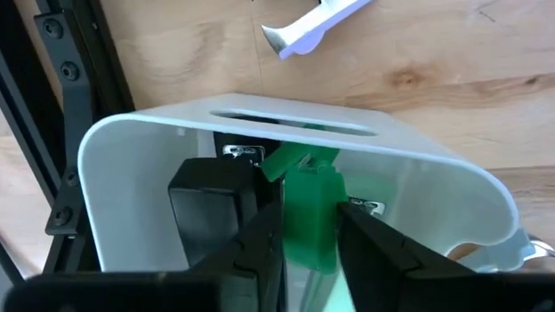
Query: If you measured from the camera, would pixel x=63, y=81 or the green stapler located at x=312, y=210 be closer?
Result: That's the green stapler located at x=312, y=210.
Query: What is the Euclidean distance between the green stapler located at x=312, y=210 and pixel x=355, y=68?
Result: roughly 8.6 centimetres
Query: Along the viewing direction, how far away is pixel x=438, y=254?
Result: Somewhere near 6.5 centimetres.
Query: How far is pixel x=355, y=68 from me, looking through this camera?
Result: Somewhere near 14.8 centimetres.
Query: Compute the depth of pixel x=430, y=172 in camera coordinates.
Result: Close to 14.6 centimetres.
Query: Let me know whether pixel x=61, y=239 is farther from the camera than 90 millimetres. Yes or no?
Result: yes
